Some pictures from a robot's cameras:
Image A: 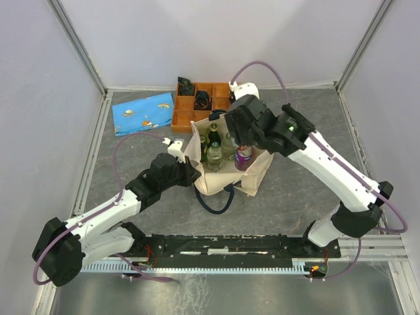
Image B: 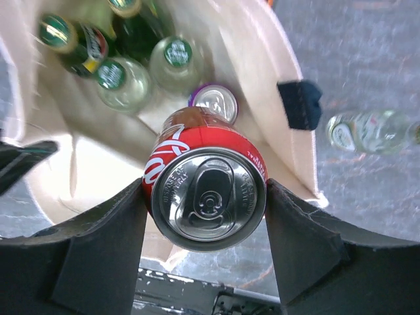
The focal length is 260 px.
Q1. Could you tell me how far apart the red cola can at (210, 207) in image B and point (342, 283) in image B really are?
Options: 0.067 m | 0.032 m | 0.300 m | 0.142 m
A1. 0.067 m

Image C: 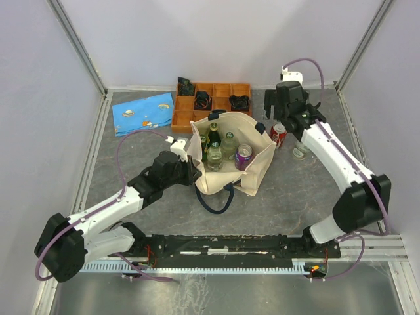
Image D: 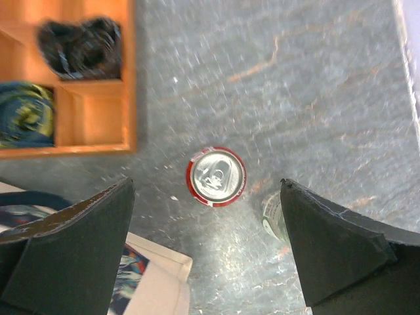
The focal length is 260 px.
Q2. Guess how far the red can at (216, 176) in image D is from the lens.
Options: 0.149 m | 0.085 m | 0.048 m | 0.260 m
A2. 0.260 m

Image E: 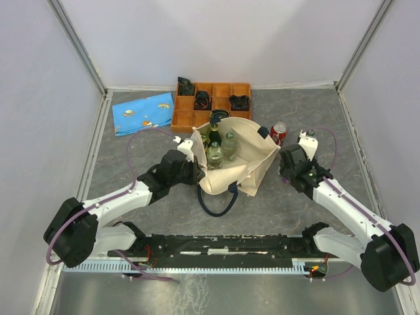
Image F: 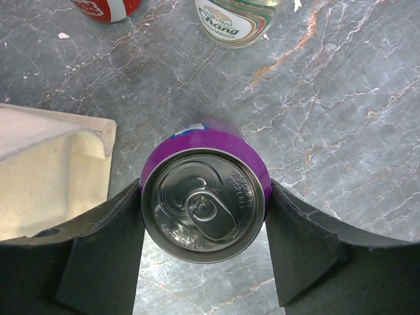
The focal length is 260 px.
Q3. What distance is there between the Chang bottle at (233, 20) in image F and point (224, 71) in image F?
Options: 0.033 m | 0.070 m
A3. 0.070 m

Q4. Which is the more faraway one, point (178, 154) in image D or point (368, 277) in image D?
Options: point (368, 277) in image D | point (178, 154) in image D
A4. point (178, 154) in image D

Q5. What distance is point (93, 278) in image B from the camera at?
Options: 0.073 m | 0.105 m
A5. 0.073 m

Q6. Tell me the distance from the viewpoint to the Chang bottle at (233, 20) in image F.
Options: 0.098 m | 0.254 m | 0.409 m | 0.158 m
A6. 0.158 m

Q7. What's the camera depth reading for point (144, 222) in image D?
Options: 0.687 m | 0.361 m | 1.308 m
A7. 0.361 m

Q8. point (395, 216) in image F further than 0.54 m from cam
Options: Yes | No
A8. No

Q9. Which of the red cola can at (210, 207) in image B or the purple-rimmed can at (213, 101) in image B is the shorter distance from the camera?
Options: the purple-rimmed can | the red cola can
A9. the red cola can

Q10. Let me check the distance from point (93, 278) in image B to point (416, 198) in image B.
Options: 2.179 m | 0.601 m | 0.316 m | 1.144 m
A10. 0.601 m

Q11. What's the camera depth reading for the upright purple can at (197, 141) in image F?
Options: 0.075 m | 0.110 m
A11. 0.110 m

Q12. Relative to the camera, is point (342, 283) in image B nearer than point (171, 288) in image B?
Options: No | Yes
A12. Yes

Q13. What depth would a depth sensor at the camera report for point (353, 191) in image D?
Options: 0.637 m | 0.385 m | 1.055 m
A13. 0.385 m

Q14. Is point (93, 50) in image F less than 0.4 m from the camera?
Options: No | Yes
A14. Yes

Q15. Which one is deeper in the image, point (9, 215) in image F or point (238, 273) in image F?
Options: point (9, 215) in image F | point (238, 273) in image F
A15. point (238, 273) in image F

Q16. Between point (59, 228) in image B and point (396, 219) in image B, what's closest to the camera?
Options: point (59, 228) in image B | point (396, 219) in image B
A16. point (59, 228) in image B

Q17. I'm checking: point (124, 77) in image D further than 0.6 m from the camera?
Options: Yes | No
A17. No

